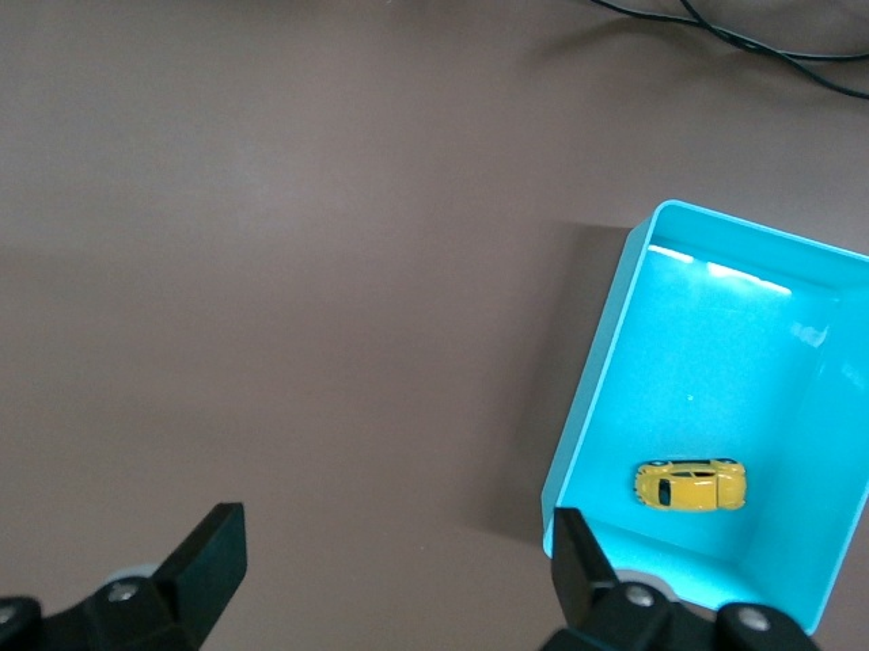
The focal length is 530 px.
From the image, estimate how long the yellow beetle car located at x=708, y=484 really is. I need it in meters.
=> 0.105 meters.
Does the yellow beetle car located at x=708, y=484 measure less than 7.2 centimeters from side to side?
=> Yes.
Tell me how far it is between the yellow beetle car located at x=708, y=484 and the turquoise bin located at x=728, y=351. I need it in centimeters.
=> 13.4 centimeters.
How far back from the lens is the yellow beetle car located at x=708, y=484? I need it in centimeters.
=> 50.4 centimeters.
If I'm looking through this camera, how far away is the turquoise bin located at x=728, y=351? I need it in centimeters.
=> 52.9 centimeters.
